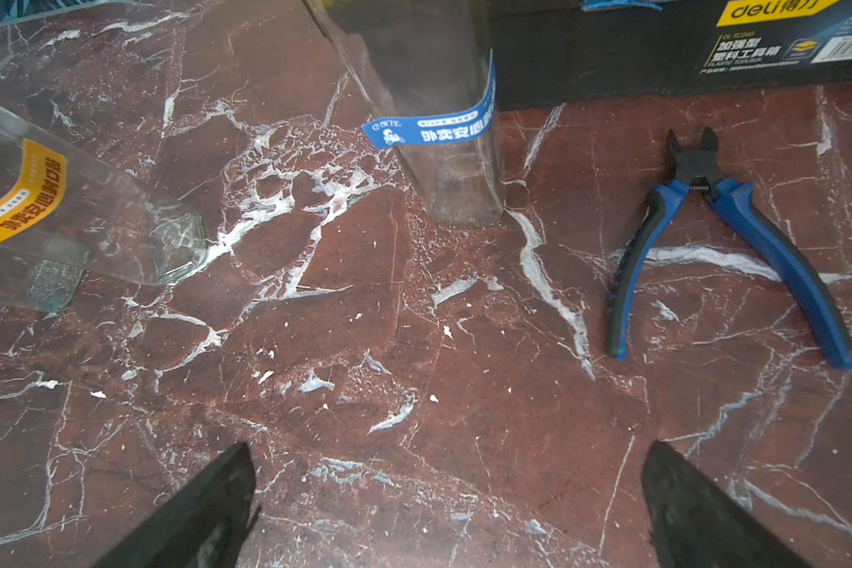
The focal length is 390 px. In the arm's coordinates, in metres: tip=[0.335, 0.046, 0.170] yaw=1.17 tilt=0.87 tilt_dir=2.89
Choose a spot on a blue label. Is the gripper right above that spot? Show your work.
Blue label: pixel (435, 129)
Spot straight below the gripper: (493, 432)
Gap right in the picture ≈ -0.012 m
Gap up in the picture ≈ 0.118 m
Picture right, in the arm's axes = (cos(yaw), sin(yaw)) = (cos(1.17), sin(1.17)) = (0.390, 0.921)
Picture up, in the arm's axes = (-sin(yaw), cos(yaw)) = (-0.921, 0.390)
Move = gap right · picture right + gap up · picture up = -0.012 · (0.390, 0.921) + 0.118 · (-0.921, 0.390) = (-0.113, 0.035) m
New position = tip + move = (0.335, 0.046) + (-0.113, 0.035) = (0.222, 0.081) m
Length of the move = √((-0.113)² + 0.035²) = 0.118 m
Lined up (within 0.02 m)? 0.118 ≥ 0.02, so no
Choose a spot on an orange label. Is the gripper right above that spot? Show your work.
Orange label: pixel (3, 204)
Spot straight below the gripper: (493, 432)
Gap right in the picture ≈ -0.241 m
Gap up in the picture ≈ 0.102 m
Picture right, in the arm's axes = (cos(yaw), sin(yaw)) = (cos(1.17), sin(1.17)) = (0.390, 0.921)
Picture up, in the arm's axes = (-sin(yaw), cos(yaw)) = (-0.921, 0.390)
Move = gap right · picture right + gap up · picture up = -0.241 · (0.390, 0.921) + 0.102 · (-0.921, 0.390) = (-0.188, -0.182) m
New position = tip + move = (0.335, 0.046) + (-0.188, -0.182) = (0.147, -0.136) m
Length of the move = √((-0.188)² + (-0.182)²) = 0.262 m
Lined up (within 0.02 m)? 0.262 ≥ 0.02, so no
